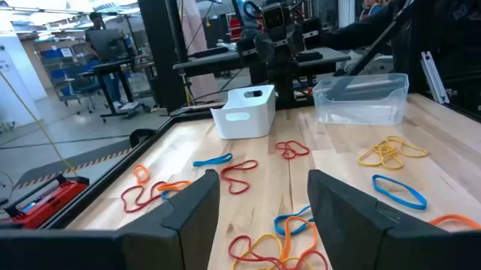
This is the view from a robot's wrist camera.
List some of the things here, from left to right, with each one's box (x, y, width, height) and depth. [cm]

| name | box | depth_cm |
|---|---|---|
| office chair | [65, 64, 36, 49] | 494.3 |
| black standing desk | [79, 59, 74, 63] | 384.0 |
| computer monitor | [86, 29, 42, 32] | 388.0 |
| orange rubber band | [132, 164, 18, 20] | 53.9 |
| blue rubber band | [192, 153, 41, 14] | 50.2 |
| white plastic basket | [211, 85, 65, 55] | 55.1 |
| red rubber band | [220, 160, 39, 35] | 46.8 |
| red rubber band | [276, 140, 34, 20] | 48.2 |
| orange rubber band | [280, 216, 38, 45] | 27.7 |
| clear plastic bin | [313, 74, 96, 50] | 67.7 |
| blue rubber band | [372, 175, 55, 35] | 31.1 |
| orange rubber band | [428, 214, 53, 16] | 26.7 |

